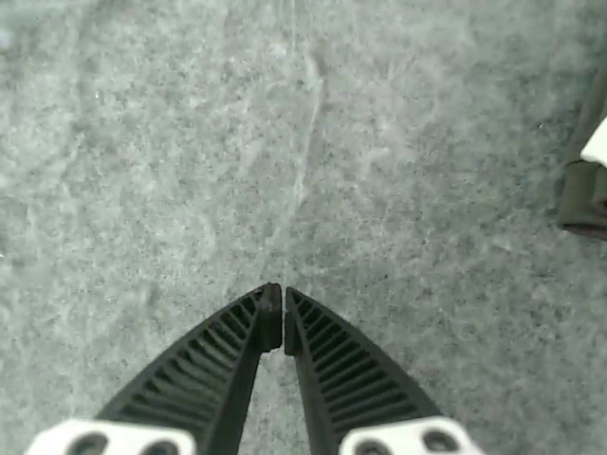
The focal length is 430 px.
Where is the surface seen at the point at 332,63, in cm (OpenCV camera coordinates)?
(0.7, -5.6, 14.6)

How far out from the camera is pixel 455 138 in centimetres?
14.2

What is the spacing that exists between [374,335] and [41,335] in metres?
0.109

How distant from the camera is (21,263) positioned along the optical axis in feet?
0.470

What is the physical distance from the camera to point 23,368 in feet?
0.458

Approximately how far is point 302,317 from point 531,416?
0.079 meters

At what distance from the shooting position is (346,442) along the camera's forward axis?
73 millimetres

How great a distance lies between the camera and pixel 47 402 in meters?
0.138

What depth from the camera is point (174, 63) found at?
148mm

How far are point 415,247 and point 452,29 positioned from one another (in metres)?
0.075

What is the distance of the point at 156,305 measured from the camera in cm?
14.0

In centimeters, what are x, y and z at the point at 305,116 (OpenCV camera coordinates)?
(-0.2, -3.8, 14.5)

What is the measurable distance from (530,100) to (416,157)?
0.042 metres

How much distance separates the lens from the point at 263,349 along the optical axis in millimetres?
119

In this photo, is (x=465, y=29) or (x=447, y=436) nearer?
(x=447, y=436)

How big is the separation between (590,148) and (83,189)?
0.500 feet

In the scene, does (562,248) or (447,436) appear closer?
(447,436)

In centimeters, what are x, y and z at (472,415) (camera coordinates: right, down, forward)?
(4.9, 5.8, 13.3)

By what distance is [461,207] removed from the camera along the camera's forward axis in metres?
0.139

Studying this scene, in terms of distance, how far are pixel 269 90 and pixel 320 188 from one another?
0.038m
